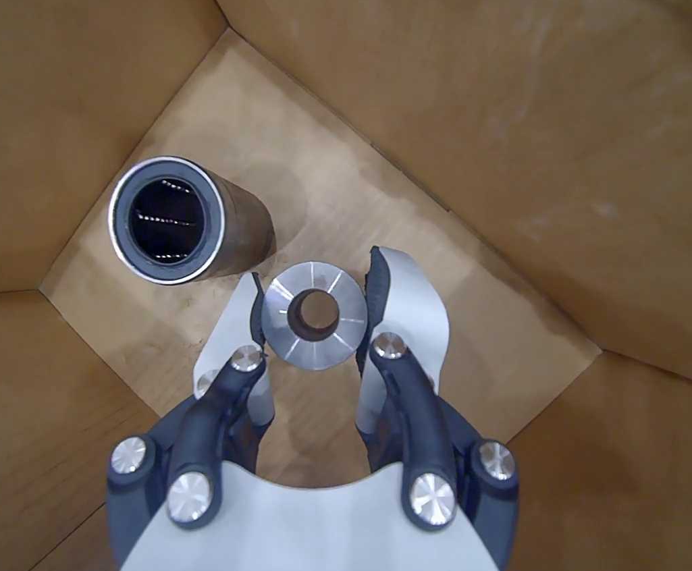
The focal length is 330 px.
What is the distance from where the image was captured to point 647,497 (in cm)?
10.9

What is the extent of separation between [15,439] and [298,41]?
8.66 inches

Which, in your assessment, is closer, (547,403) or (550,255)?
(550,255)

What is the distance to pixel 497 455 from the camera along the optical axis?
72 mm

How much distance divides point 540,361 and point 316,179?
16.2cm

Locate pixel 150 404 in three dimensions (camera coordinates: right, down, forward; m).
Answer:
(-0.128, 0.077, 0.199)

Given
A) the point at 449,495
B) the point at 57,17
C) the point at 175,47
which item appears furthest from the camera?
the point at 175,47

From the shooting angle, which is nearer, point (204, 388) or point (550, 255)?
point (204, 388)

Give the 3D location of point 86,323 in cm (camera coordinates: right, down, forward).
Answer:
(-17.2, 2.6, 19.8)

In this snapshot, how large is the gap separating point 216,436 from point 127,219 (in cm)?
10.0

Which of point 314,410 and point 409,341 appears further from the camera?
point 314,410

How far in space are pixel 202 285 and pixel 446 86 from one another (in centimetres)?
16.6

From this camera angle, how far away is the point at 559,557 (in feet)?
0.380

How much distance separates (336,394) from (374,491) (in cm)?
13.4

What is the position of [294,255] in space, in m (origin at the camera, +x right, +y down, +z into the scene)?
(-0.032, -0.018, 0.186)

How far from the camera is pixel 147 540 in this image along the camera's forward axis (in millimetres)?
51

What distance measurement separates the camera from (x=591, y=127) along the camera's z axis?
65 mm

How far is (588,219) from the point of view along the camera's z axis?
94 millimetres

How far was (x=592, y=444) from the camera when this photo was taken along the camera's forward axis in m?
0.143

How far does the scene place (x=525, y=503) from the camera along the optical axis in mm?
145

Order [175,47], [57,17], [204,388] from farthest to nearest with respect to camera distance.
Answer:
[175,47] → [57,17] → [204,388]

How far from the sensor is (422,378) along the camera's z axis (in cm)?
7.4

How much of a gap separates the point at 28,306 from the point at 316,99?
221 mm
